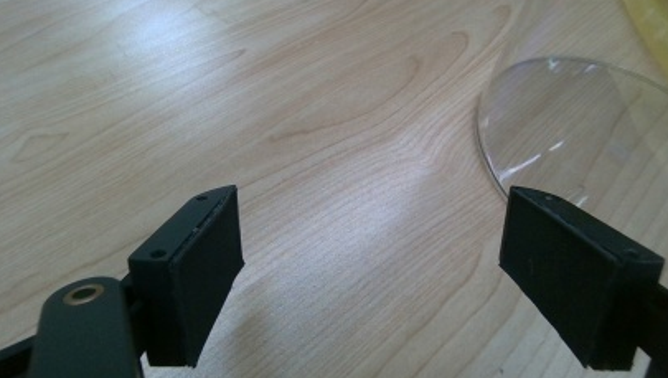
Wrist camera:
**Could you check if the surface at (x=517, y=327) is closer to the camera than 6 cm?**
no

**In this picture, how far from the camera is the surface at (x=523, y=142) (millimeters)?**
Depth: 171 mm.

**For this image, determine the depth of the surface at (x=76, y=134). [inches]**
Somewhere near 6.0 in.

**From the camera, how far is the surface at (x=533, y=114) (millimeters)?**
It's 182 mm away.

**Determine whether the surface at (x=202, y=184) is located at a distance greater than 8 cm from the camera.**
yes

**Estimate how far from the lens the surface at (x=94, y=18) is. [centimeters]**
It's roughly 19.1 cm from the lens.

